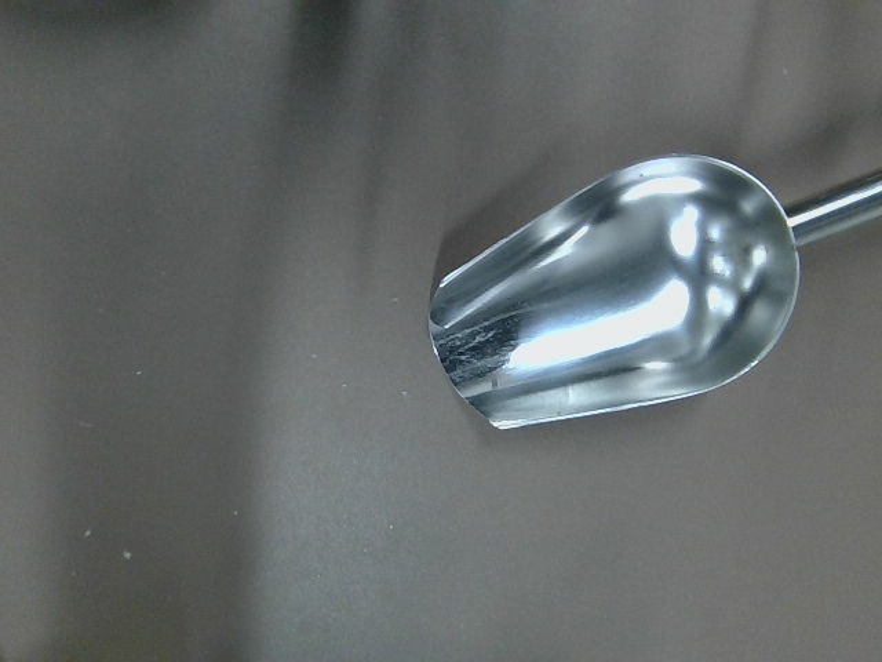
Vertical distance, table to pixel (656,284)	2.6 centimeters
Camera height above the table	27.8 centimeters
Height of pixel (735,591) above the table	0.0 centimeters
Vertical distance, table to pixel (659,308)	2.5 centimeters
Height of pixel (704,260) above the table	3.3 centimeters
